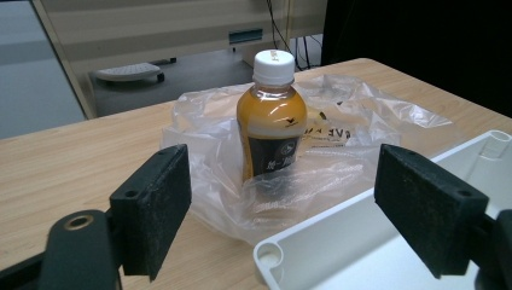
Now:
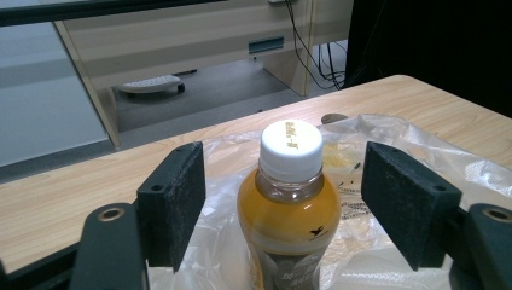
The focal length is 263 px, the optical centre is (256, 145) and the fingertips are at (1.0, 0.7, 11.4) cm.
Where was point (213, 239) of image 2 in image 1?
[216, 147]
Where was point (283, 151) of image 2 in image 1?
[269, 62]
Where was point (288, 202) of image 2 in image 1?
[271, 100]
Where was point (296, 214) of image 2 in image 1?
[277, 108]
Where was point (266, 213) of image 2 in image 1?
[257, 109]
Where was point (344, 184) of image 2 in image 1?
[313, 131]
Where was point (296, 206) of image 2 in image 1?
[277, 102]
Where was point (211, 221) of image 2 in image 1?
[215, 135]
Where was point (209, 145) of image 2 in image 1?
[205, 95]
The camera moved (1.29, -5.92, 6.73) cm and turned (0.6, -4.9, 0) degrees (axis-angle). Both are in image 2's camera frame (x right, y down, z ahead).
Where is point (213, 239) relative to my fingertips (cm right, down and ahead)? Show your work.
Match in image 1: (216, 147)
Lens distortion: small
Without the rotation = (216, 147) rotated by (-0.6, 4.9, 0) degrees = (239, 150)
Shift in y = 150 - 239 = -89 px
Pixels from centre = 150 - 145 = 5 px
Depth = (focal length × move down - pixels from centre × move ahead) / shift = (263 × (-5.92) - 5 × 6.73) / (-89) = (-1556.96 - 33.65) / (-89) = -1590.61 / (-89) = 17.9 cm
Right of the camera = (x - centre x) × depth / focal length = (213 - 256) × 17.9 / 263 = -2.9 cm
Down from the camera = (y - centre y) × depth / focal length = (239 - 145) × 17.9 / 263 = 6.4 cm
From the fingertips = (right, down, depth) - fingertips = (-2.9, 6.4, 17.9) - (1.0, 0.7, 11.4) = (-3.9, 5.7, 6.5) cm
Would the fingertips close on that exact spot? no
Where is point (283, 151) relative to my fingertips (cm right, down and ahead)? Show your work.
Match in image 1: (269, 62)
Lens distortion: small
Without the rotation = (269, 62) rotated by (-0.6, 4.9, 0) degrees = (292, 64)
Shift in y = 64 - 151 = -87 px
Pixels from centre = 64 - 145 = -81 px
Depth = (focal length × move down - pixels from centre × move ahead) / shift = (263 × (-5.92) - (-81) × 6.73) / (-87) = (-1556.96 - (-545.13)) / (-87) = -1011.83 / (-87) = 11.6 cm
Right of the camera = (x - centre x) × depth / focal length = (283 - 256) × 11.6 / 263 = 1.2 cm
Down from the camera = (y - centre y) × depth / focal length = (151 - 145) × 11.6 / 263 = 0.3 cm
From the fingertips = (right, down, depth) - fingertips = (1.2, 0.3, 11.6) - (1.0, 0.7, 11.4) = (0.2, -0.4, 0.2) cm
Would the fingertips close on that exact spot? yes
